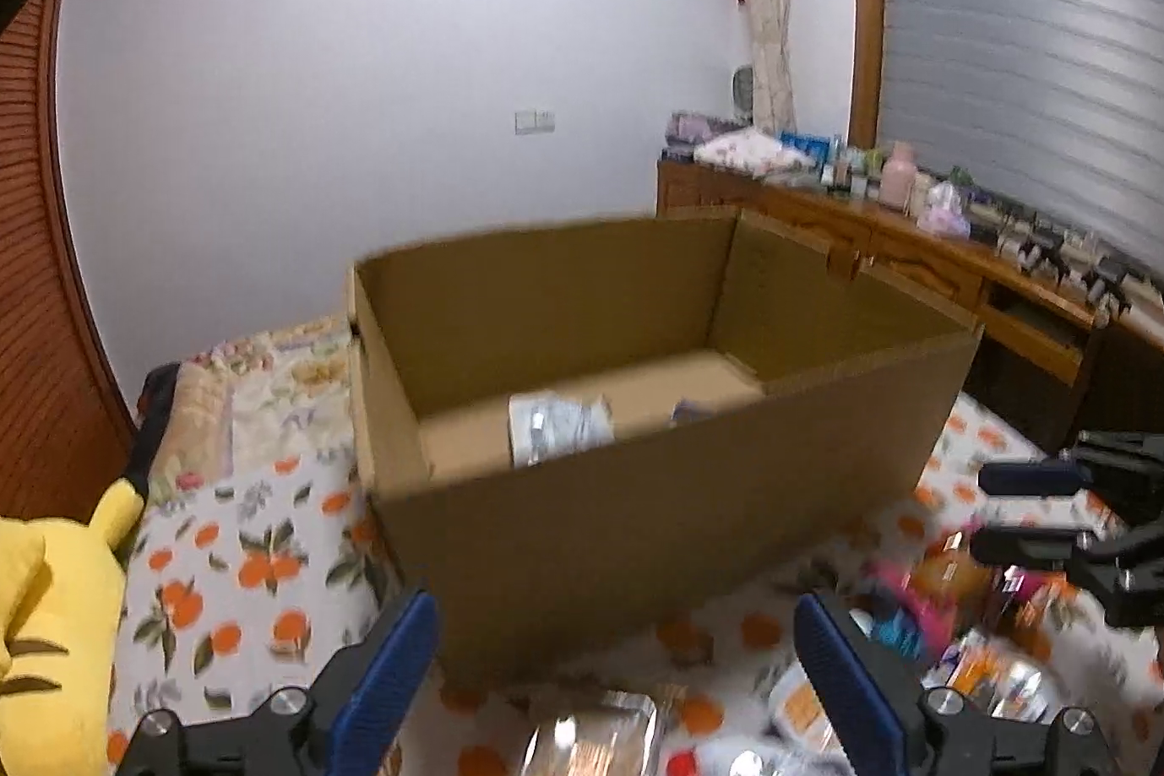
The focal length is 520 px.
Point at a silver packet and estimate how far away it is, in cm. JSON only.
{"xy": [560, 425], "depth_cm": 32.6}
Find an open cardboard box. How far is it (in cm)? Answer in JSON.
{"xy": [666, 442], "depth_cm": 15.5}
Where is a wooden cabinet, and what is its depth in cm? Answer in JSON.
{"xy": [961, 274], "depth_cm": 111.0}
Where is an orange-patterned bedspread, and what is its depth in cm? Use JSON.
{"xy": [226, 569], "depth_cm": 23.8}
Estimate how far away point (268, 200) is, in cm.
139.7
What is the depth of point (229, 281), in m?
1.470
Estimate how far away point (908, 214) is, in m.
1.413
